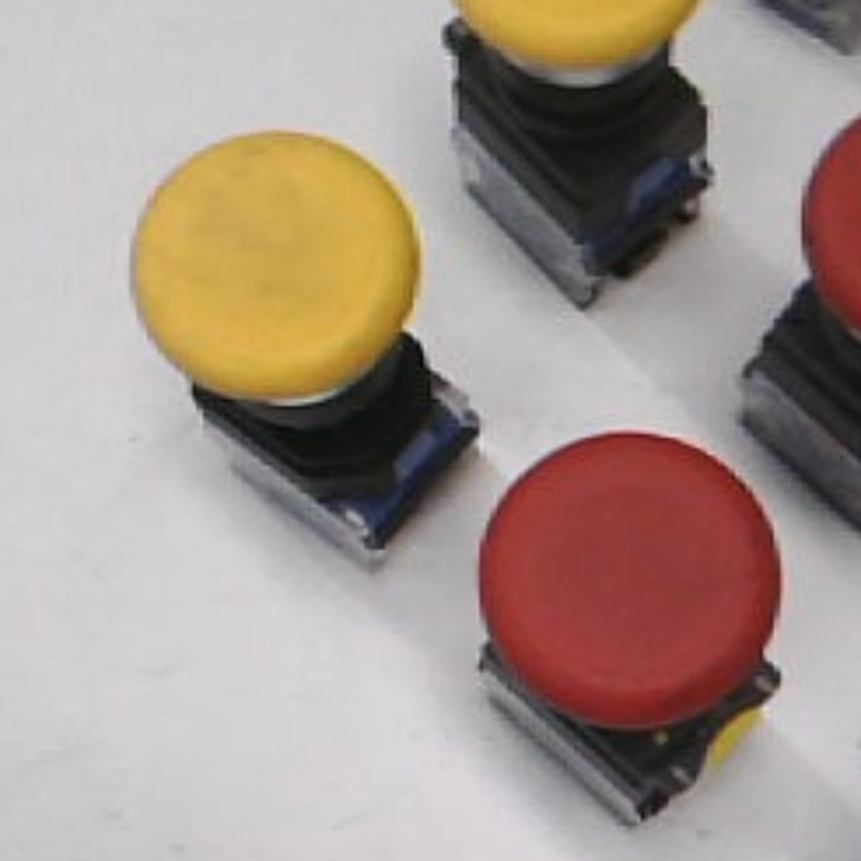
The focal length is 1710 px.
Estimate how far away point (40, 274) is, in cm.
30.7
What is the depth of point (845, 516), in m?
0.29
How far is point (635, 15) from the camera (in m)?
0.24
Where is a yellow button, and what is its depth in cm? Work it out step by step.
Location: (278, 246)
Endpoints: (134, 267), (418, 267)
Size in pixels = 418 - 134 = 284 px
Real size ~ 3.7 cm
Depth = focal length * real size / size in pixels = 1710 * 3.7 / 284 = 22.3 cm
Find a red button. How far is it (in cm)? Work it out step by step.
Location: (628, 579)
Endpoints: (481, 581), (778, 581)
Size in pixels = 778 - 481 = 297 px
Real size ~ 3.7 cm
Depth = focal length * real size / size in pixels = 1710 * 3.7 / 297 = 21.3 cm
